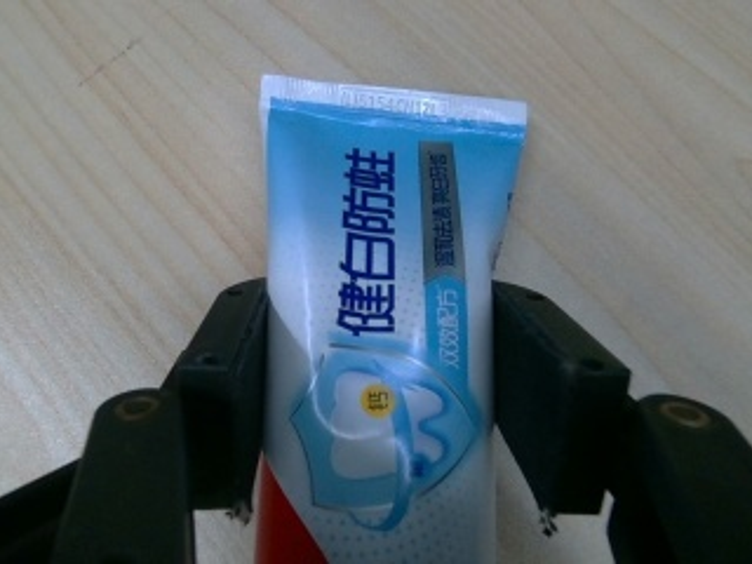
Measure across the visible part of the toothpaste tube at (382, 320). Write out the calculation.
True size ≈ 3.7 cm
Edge pixels: (269, 319), (492, 321)
Size in pixels = √((492 - 269)² + (321 - 319)²) = 223 px
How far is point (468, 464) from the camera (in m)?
0.077
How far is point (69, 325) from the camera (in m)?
0.116
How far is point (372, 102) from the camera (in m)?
0.122
